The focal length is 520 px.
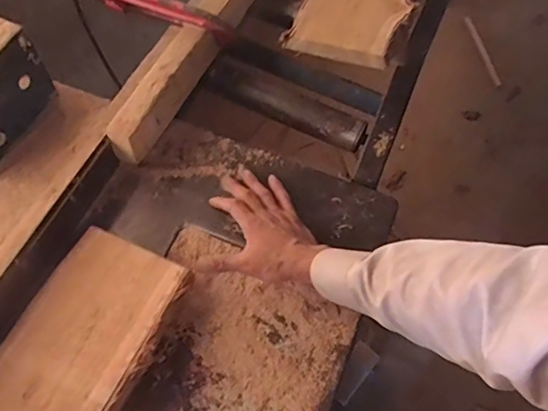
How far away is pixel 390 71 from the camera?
0.888 metres

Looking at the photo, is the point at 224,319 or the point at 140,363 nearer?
the point at 140,363

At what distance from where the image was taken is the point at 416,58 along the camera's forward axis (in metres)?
0.897

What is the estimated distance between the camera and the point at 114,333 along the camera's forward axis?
0.629 m

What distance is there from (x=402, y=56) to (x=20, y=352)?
0.712 metres

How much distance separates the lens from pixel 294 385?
658 millimetres

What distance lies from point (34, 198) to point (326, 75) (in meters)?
0.536

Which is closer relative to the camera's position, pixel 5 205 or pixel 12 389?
pixel 12 389

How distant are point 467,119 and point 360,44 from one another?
1.336 metres

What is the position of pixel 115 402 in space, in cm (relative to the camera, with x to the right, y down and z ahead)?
(-17.9, 22.1, 59.9)

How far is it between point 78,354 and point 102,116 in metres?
0.386

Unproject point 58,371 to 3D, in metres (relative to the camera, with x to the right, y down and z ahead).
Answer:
(-0.249, 0.191, 0.610)

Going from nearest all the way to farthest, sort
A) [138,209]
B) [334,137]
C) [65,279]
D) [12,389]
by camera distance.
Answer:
[12,389] < [65,279] < [138,209] < [334,137]

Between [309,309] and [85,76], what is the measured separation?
3.929 ft

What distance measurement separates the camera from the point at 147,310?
25.24 inches

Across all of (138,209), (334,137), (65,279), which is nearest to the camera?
(65,279)

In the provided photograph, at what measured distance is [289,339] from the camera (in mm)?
684

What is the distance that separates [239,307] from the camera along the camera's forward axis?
70.2 cm

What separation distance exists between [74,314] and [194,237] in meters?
0.182

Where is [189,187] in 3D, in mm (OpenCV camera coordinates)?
(-124, -27, 765)

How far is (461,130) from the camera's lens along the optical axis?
1.975 meters

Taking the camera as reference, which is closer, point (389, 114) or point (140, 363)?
point (140, 363)

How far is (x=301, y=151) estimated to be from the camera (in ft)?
4.355
